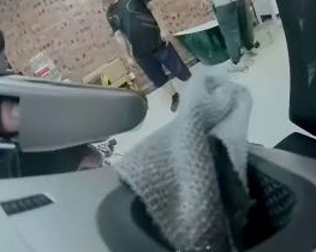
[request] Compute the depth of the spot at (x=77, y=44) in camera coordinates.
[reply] 2.43 metres
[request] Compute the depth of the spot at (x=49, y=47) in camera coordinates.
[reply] 2.37 metres
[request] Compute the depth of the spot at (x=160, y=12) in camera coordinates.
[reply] 2.44 metres
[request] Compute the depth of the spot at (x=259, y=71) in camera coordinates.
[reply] 1.83 metres
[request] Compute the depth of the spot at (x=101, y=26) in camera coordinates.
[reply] 2.38 metres
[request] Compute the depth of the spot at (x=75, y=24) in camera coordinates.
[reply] 2.31 metres
